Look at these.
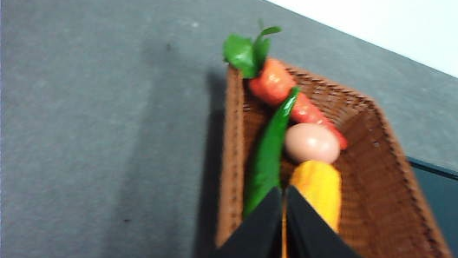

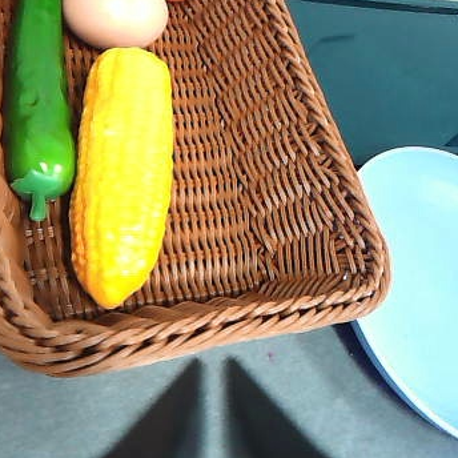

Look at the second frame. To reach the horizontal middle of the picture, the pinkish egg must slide right.
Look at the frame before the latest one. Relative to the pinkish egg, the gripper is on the left.
